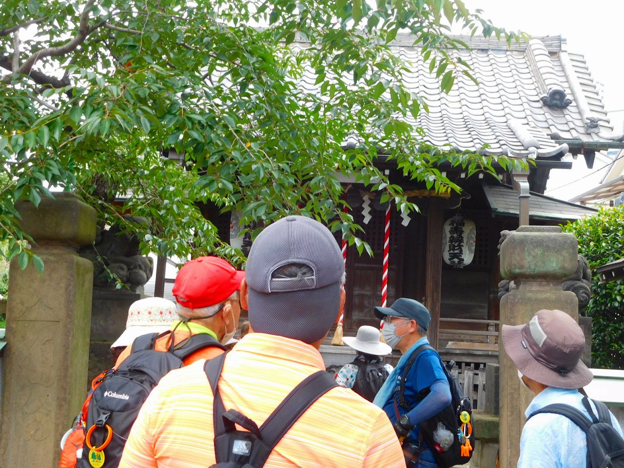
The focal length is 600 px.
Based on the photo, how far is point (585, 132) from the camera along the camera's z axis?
9312 mm

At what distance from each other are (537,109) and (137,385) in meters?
9.87

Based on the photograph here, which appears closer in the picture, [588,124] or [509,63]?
[588,124]

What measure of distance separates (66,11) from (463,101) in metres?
7.69

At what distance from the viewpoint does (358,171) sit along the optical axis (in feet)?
20.4

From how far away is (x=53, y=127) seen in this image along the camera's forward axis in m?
3.15

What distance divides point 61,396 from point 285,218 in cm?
343

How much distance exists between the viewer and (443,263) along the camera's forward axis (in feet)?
33.0

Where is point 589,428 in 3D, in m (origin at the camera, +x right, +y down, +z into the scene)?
(0.96, 0.67, 2.06)

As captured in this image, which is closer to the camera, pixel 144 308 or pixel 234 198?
pixel 144 308

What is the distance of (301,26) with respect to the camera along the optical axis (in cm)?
380

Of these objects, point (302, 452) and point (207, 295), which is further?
point (207, 295)

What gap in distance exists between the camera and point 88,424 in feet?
7.11

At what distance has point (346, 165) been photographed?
14.8 ft

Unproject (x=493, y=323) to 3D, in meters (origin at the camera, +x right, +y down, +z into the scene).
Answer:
(2.79, 1.39, 9.23)

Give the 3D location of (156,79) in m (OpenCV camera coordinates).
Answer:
(-0.94, -0.93, 3.62)

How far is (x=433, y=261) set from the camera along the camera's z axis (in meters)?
9.09

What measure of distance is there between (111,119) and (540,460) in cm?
240

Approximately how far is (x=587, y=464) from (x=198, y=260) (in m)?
1.65

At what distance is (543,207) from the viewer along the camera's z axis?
9.38 m

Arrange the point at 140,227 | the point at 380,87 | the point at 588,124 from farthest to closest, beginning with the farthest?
1. the point at 588,124
2. the point at 140,227
3. the point at 380,87

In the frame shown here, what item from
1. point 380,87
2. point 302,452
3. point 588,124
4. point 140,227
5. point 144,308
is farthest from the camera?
point 588,124

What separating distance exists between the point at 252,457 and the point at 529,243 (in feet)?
11.6
